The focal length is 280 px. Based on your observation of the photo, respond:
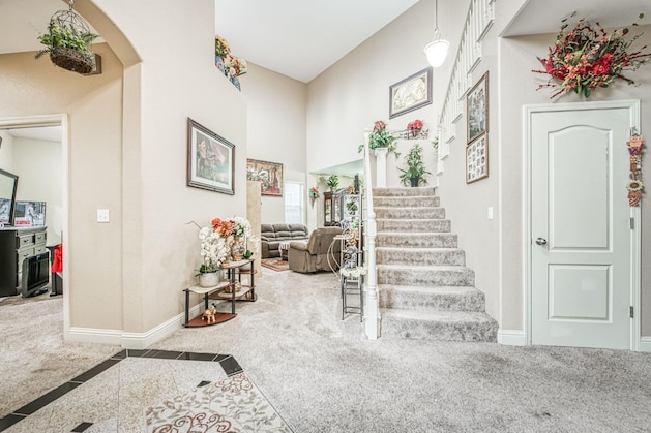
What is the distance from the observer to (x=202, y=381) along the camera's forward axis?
6.22ft

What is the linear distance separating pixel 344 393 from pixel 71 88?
3.49 meters

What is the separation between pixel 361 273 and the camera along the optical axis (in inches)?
112

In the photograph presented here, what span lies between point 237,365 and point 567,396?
7.38ft

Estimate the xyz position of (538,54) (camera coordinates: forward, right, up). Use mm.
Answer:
(2446, 1875, 1430)

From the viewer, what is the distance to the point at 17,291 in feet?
13.2

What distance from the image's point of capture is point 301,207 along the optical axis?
380 inches

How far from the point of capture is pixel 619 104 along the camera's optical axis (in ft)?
7.74

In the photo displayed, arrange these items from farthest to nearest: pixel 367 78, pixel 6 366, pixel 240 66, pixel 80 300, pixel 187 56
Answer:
pixel 367 78
pixel 240 66
pixel 187 56
pixel 80 300
pixel 6 366

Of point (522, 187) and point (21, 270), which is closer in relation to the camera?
point (522, 187)

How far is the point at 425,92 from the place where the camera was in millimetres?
6406

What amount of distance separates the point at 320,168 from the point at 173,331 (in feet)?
24.0

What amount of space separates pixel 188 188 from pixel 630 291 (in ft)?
14.0

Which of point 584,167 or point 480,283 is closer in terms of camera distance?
point 584,167

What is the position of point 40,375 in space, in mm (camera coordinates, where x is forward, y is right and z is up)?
(1982, -2069, -1158)

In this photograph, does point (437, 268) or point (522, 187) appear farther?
point (437, 268)

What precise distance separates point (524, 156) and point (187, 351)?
3383 mm

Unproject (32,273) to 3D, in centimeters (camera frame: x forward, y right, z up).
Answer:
(403, -432, -84)

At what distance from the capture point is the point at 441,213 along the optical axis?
13.5 ft

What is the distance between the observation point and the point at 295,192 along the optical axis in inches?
378

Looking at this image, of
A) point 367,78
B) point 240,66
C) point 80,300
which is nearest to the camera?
point 80,300

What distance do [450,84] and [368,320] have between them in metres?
3.38

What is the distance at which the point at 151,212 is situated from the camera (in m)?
2.46
